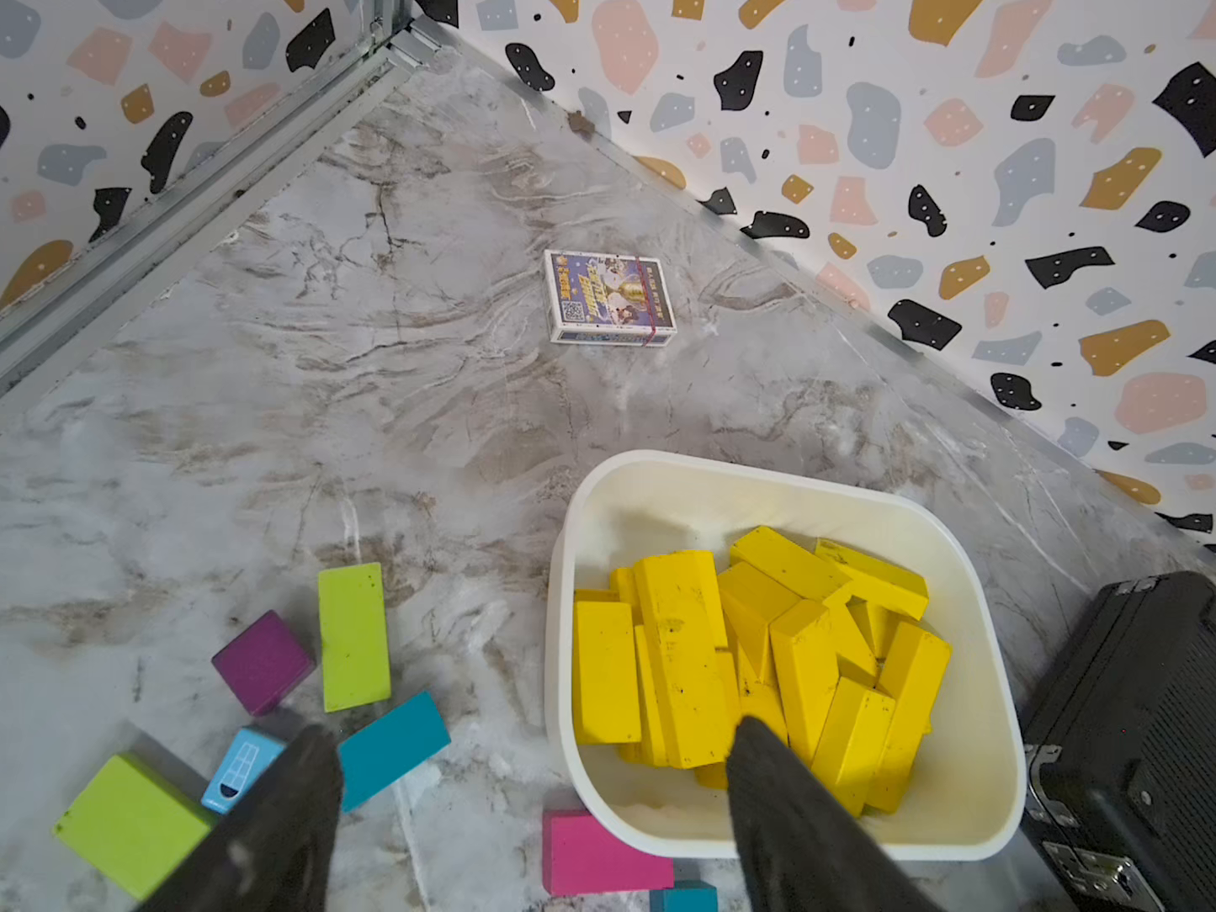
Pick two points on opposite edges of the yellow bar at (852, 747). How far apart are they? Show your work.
Physical size ≈ 3.1 cm
Endpoints: (821, 737), (880, 757)
Apparent size = √((880 − 821)² + (757 − 737)²) = 62 px
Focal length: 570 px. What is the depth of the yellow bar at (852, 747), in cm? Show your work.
Depth = focal length × physical size / apparent size = 570 × 3.1 / 62 = 28.5 cm
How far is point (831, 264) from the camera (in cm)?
47.8
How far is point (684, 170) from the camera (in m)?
0.475
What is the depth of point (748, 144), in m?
0.437
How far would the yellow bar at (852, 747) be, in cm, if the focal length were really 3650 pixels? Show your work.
Depth = focal length × physical size / apparent size = 3650 × 3.1 / 62 = 182.5 cm
